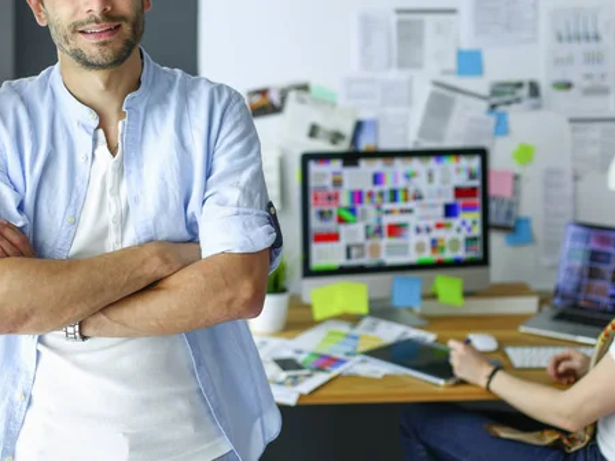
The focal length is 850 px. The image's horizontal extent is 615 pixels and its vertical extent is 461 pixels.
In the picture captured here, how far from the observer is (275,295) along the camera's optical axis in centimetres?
234

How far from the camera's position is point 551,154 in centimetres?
281

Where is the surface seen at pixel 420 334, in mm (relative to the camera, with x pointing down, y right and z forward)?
(292, 318, 2381)

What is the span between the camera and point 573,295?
8.47 ft

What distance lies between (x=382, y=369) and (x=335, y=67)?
3.48 ft

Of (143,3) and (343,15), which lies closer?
(143,3)

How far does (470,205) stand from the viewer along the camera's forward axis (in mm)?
2552

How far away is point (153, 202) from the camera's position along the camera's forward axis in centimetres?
137

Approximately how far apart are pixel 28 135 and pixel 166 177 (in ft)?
0.75

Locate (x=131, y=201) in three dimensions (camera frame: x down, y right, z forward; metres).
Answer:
(-0.05, -0.28, 1.36)

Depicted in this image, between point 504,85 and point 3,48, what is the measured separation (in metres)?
1.55

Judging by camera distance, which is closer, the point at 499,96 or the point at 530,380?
the point at 530,380

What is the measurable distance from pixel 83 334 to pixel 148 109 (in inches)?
15.2

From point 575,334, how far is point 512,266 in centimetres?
52

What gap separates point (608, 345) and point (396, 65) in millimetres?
1171

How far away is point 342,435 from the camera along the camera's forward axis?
2.85m

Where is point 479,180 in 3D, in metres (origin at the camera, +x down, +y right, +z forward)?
(-0.15, 0.52, 2.55)

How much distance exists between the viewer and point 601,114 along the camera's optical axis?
9.23 feet

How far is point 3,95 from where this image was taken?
4.51 ft

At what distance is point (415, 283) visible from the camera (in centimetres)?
250

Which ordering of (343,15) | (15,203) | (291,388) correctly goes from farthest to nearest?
(343,15) → (291,388) → (15,203)

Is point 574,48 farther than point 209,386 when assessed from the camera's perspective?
Yes

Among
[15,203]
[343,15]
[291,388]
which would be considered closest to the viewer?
[15,203]
